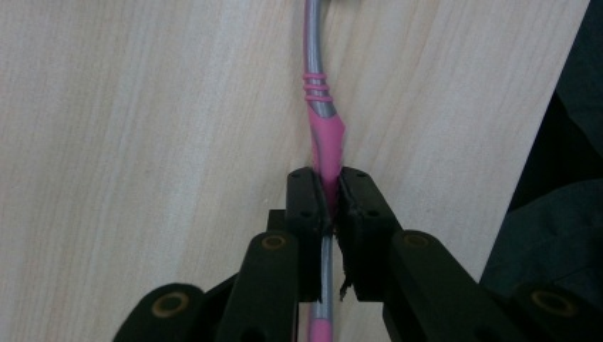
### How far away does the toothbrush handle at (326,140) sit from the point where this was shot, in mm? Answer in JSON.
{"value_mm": 86}

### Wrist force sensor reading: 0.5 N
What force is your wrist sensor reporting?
0.5 N

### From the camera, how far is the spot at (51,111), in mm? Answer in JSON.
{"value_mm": 108}

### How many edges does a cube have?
A cube has twelve edges.

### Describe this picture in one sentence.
A black two-fingered gripper is closed around a long, thin pink and grey object above a pale wood-grain surface, with dark fabric visible at the right.

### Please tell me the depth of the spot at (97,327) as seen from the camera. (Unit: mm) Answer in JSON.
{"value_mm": 121}

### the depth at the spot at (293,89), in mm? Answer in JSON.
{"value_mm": 108}

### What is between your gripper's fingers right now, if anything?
A slim pink and grey handle is between my black gripper fingers.

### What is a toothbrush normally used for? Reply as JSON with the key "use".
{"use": "cleaning teeth"}

